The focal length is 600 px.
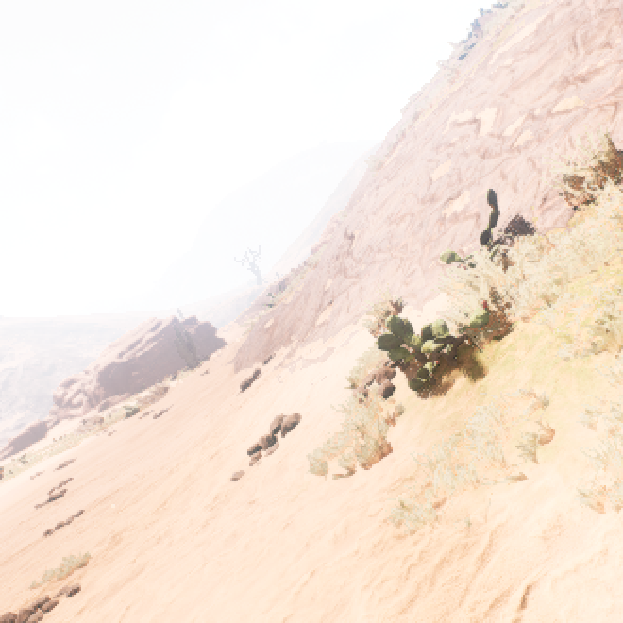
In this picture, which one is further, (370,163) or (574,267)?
(370,163)

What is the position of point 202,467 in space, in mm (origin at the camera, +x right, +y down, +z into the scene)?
(-1269, 1854, 7248)

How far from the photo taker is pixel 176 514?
19.8ft

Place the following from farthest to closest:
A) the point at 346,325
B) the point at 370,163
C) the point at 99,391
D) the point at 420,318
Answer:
the point at 99,391 > the point at 370,163 > the point at 346,325 > the point at 420,318

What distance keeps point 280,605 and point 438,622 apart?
113 cm

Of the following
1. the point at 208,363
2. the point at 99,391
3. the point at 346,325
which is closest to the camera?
the point at 346,325

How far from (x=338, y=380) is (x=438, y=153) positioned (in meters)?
3.85

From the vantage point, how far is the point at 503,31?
9.57 meters

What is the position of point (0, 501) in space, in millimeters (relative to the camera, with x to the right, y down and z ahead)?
(-8438, 5199, 16994)

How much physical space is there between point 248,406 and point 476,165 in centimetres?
459

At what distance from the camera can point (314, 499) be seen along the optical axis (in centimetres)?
404

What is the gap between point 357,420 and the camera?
457cm

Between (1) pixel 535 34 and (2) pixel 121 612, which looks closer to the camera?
(2) pixel 121 612

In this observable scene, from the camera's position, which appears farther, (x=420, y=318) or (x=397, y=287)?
(x=397, y=287)

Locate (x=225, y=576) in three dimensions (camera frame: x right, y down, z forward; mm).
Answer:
(-535, 1688, 3859)

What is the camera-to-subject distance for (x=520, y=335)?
12.6 feet

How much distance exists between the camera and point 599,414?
2.53 m

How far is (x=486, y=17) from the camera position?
13.7m

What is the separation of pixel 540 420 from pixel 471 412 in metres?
0.87

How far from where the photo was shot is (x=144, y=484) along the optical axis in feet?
28.9

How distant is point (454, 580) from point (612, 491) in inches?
28.1

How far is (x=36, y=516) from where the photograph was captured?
35.8 feet

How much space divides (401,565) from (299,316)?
10719 mm
